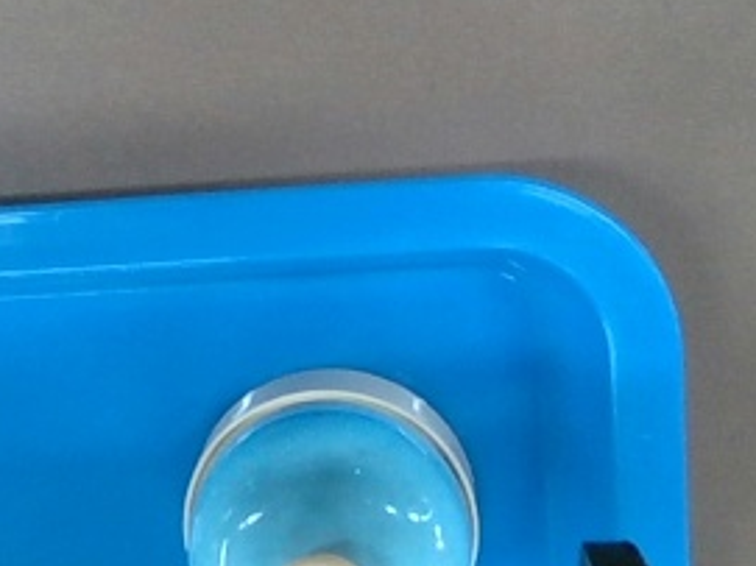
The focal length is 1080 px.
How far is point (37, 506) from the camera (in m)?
0.248
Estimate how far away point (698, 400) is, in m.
0.235
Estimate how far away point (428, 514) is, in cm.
21.1
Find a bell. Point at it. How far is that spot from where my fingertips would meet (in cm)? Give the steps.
Where the fingertips would meet: pixel (262, 564), depth ≈ 16.4 cm
Bell: pixel (333, 528), depth ≈ 20.6 cm
Ahead = object depth - fingertip depth = 20.6 - 16.4 = 4.2 cm
Right of the fingertips ≈ 1.1 cm
Down from the fingertips ≈ 0.8 cm
Distance = √(ahead² + right² + down²) = √(4.2² + 1.1² + 0.8²) = 4.4 cm
